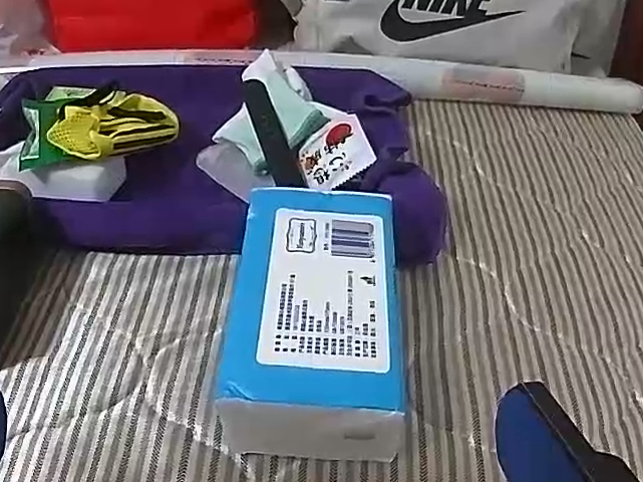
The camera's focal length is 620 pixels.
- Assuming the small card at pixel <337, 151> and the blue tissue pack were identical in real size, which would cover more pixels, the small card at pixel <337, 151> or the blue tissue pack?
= the blue tissue pack
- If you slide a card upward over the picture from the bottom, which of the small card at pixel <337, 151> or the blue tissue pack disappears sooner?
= the blue tissue pack
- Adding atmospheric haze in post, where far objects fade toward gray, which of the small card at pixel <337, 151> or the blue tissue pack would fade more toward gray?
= the small card
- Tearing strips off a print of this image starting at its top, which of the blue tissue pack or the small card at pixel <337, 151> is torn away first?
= the small card
